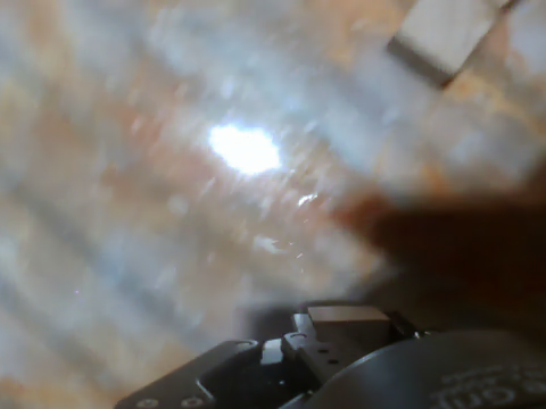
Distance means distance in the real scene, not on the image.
distance from point [170, 169] to point [34, 381] is roughly 13.0 cm
Point [170, 169] is at a depth of 24.8 cm.
Point [176, 303] lies at roughly 25.3 cm from the camera.
The camera depth at point [155, 365] is 25.6 cm.
Point [170, 47] lies at roughly 24.4 cm from the camera.
